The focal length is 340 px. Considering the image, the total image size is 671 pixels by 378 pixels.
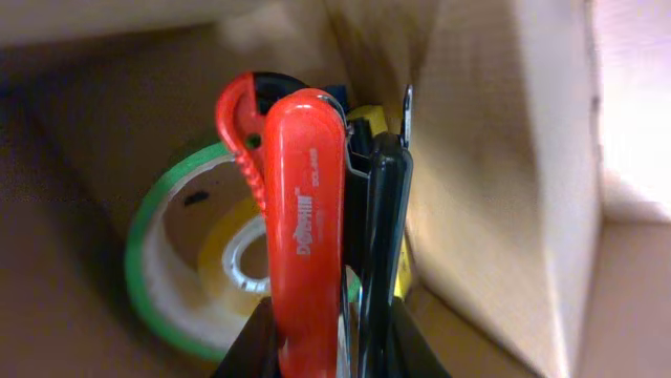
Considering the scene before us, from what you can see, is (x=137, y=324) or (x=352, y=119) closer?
(x=137, y=324)

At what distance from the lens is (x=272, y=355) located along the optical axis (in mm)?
62

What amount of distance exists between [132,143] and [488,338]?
18.8cm

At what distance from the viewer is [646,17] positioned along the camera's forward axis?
16.2cm

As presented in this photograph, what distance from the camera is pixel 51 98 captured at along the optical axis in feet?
0.430

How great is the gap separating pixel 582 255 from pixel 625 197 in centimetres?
7.7

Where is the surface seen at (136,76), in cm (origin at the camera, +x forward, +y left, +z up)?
(14.0, 8.1, 4.6)

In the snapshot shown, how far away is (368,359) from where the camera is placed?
6.2 cm

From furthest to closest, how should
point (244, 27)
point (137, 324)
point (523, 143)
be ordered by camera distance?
point (244, 27) > point (137, 324) > point (523, 143)

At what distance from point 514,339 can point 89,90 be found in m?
0.206

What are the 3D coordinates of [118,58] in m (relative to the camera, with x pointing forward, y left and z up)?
(0.136, 0.086, 0.052)

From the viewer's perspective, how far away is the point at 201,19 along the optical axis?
0.459ft

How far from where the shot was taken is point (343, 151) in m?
0.062

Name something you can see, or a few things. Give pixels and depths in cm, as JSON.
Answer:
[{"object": "smaller yellowish roll", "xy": [226, 252], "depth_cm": 14.4}, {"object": "green tape roll", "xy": [147, 261], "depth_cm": 11.4}]

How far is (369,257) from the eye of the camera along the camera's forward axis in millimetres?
68

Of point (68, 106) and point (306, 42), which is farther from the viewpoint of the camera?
point (306, 42)

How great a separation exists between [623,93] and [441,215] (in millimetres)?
124

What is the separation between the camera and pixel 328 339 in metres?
0.072
